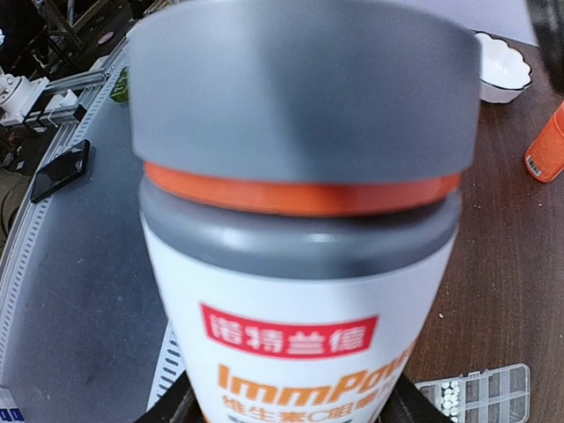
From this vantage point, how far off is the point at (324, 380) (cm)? 4.9 centimeters
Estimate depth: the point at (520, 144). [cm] 31.5 centimeters
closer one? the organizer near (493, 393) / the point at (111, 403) The organizer near (493, 393)
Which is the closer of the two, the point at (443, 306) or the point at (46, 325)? The point at (443, 306)
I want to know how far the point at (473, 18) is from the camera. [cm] 42.9 centimeters
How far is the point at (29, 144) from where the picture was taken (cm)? 53.8 centimeters
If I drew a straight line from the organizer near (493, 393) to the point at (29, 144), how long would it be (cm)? 96.4 centimeters
